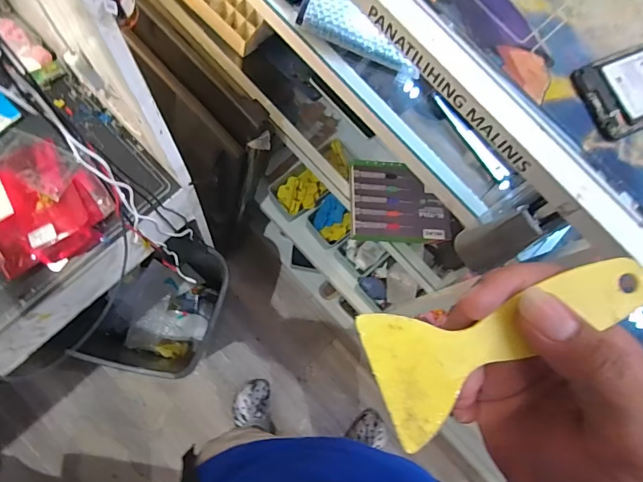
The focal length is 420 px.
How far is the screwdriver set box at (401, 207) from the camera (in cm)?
79.0
